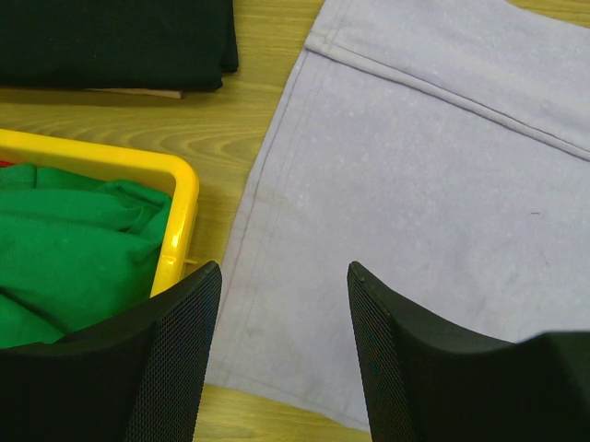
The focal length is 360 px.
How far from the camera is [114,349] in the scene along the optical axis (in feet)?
0.21

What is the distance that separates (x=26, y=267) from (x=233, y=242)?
0.13 m

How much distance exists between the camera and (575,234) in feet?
0.90

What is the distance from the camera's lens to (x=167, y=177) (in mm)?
232

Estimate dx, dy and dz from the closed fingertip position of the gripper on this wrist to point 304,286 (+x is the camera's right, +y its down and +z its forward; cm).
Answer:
(1.2, 2.7, 12.1)

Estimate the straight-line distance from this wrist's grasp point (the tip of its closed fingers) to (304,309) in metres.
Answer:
0.13

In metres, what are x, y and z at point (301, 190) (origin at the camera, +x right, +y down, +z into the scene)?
(0.004, -0.027, 0.282)

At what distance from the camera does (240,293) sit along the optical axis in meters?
0.27

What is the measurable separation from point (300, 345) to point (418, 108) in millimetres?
208

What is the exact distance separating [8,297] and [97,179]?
99 mm

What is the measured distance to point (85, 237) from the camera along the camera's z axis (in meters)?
0.21

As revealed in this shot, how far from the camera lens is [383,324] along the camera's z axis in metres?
0.09

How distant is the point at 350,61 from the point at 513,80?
132mm

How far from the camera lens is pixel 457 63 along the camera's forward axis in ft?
0.96

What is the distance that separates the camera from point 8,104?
0.983 feet

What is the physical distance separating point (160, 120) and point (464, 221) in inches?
10.04

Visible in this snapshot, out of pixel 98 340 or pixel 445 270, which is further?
pixel 445 270

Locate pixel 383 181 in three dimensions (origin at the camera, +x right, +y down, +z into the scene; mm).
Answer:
(67, -34, 282)

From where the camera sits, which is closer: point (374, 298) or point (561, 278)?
point (374, 298)

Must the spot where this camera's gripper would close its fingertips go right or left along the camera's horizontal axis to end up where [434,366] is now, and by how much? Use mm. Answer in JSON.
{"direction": "right", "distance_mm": 27}

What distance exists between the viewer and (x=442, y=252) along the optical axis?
0.27 m

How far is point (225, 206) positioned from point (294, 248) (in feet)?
0.21

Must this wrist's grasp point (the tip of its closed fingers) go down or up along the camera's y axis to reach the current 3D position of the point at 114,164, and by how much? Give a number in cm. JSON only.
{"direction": "up", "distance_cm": 5.8}

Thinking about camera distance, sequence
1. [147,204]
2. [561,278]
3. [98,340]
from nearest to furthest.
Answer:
[98,340] < [147,204] < [561,278]

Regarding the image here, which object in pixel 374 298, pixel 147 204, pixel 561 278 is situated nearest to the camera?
pixel 374 298

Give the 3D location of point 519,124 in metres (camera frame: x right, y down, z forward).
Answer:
(0.177, -0.080, 0.285)

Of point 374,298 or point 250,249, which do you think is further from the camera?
point 250,249
